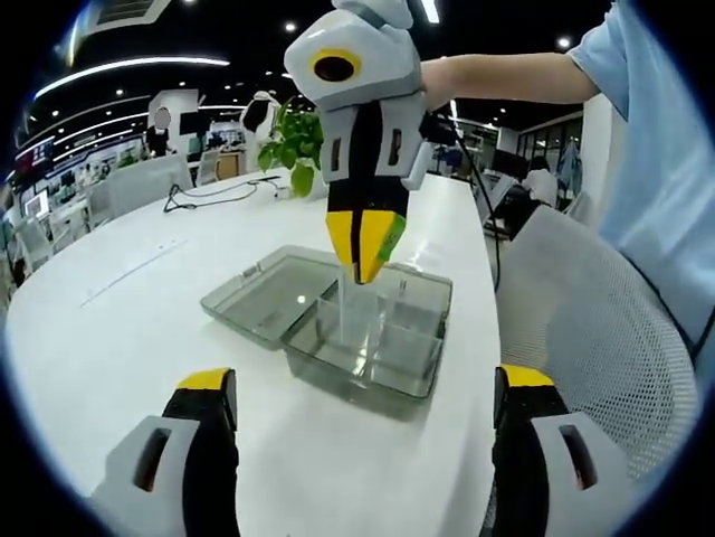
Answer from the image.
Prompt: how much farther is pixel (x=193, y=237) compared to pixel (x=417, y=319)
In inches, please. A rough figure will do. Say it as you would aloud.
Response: five inches

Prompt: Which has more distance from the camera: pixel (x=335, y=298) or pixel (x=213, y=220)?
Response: pixel (x=213, y=220)

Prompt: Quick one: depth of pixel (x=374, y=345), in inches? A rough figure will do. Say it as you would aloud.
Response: nine inches

